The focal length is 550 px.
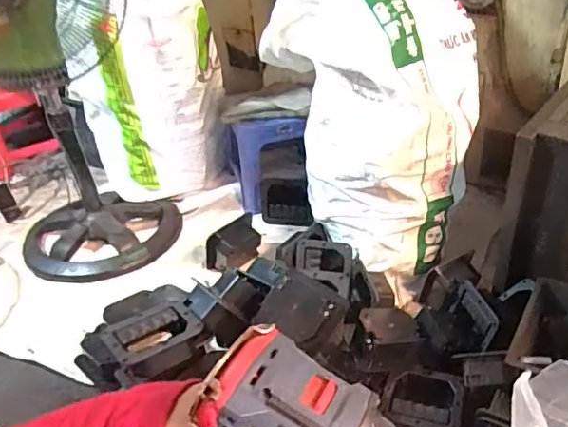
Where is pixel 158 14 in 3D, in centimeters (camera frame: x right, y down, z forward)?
(-30.0, -49.9, 153.0)

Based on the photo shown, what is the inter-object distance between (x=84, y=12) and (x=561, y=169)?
126.1cm

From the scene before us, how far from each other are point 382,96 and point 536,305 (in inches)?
21.02

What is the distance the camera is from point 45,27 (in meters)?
1.387

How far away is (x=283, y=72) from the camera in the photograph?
1.829m

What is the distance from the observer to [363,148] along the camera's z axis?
116.5 cm

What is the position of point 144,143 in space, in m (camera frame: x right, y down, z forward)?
(-0.374, -0.192, 1.686)

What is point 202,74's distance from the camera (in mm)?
1712

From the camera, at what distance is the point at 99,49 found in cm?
156.8

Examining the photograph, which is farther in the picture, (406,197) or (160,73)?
(160,73)

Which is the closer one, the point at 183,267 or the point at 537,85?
the point at 537,85

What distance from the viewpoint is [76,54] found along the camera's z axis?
1.581 meters

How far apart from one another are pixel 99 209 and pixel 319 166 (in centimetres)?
71.3

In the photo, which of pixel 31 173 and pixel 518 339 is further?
pixel 31 173

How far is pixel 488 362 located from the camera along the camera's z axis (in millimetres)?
920

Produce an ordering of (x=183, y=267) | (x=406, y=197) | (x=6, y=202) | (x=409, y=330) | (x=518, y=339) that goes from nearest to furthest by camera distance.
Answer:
1. (x=518, y=339)
2. (x=409, y=330)
3. (x=406, y=197)
4. (x=183, y=267)
5. (x=6, y=202)

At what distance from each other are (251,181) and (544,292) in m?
0.917

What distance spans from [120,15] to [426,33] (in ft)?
2.527

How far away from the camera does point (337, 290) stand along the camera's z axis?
3.487ft

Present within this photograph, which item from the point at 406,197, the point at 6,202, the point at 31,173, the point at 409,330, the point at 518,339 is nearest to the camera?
the point at 518,339

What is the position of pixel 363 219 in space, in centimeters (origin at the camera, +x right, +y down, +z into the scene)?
(18.9, 1.6, 124.1)

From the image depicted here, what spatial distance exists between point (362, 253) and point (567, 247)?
455 mm

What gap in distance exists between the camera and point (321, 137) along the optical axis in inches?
49.14
